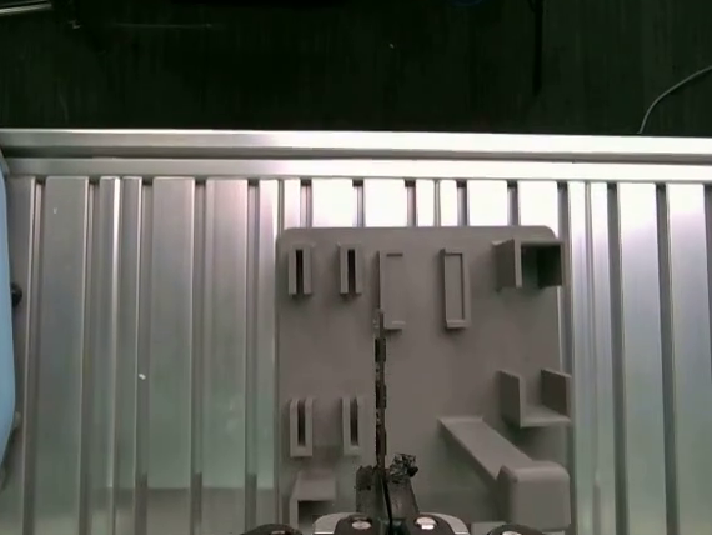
greater camera distance (the spot at pixel (402, 76), the spot at pixel (504, 460)): The spot at pixel (402, 76)
range to the spot at pixel (242, 69): 116.8 centimeters
measured depth of the spot at pixel (215, 220): 36.7 centimeters
the spot at pixel (136, 296) range from camera: 36.0 centimeters
3D dist the spot at pixel (504, 460) to the spot at pixel (215, 220): 25.3 centimeters
